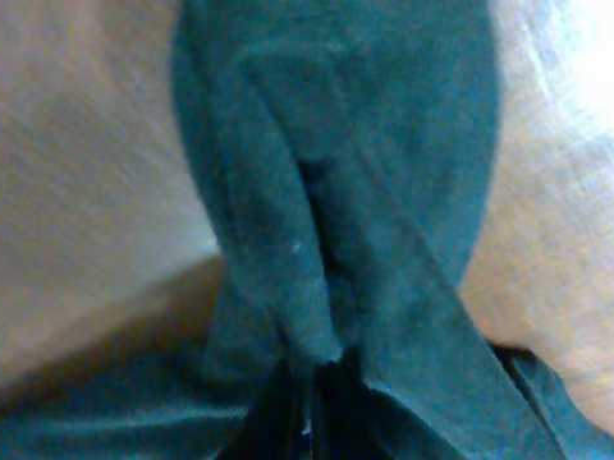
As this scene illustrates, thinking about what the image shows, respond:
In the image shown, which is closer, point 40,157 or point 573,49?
point 573,49

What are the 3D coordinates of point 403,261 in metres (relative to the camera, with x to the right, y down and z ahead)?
(0.020, 0.006, 0.084)

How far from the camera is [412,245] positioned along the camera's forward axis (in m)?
0.083

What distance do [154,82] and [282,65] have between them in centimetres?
2.2

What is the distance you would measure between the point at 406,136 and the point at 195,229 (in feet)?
0.161

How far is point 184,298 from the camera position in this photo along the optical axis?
0.363 feet

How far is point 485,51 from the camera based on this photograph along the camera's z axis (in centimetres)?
6.1

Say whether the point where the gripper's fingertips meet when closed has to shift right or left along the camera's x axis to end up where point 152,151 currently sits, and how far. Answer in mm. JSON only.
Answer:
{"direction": "left", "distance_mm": 29}

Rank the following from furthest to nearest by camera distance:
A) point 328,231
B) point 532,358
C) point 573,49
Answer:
point 532,358 > point 328,231 > point 573,49

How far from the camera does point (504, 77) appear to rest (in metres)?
0.063

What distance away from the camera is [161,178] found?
0.083m

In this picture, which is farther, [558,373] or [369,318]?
[558,373]

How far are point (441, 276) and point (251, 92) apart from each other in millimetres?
54

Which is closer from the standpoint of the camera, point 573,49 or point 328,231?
point 573,49

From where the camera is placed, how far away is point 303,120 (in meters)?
0.070

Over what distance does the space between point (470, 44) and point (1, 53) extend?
7.5 centimetres

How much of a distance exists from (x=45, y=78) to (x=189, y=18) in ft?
0.096

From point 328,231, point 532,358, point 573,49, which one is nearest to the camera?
point 573,49

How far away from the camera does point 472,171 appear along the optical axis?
75 mm

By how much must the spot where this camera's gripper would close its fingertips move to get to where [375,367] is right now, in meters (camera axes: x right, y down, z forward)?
(0.016, -0.003, -0.001)

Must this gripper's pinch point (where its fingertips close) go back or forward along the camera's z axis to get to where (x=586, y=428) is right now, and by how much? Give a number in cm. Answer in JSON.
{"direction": "forward", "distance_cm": 5.0}

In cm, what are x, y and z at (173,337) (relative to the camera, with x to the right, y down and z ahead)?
(-4.0, 3.2, 12.4)

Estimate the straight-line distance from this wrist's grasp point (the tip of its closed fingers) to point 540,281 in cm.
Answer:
6.0

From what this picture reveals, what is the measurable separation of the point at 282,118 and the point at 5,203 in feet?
0.224

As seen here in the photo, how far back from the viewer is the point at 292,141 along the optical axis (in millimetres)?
72

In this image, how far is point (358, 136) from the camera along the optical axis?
2.80 inches

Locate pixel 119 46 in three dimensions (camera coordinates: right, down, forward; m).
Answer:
(-0.030, -0.029, 0.066)
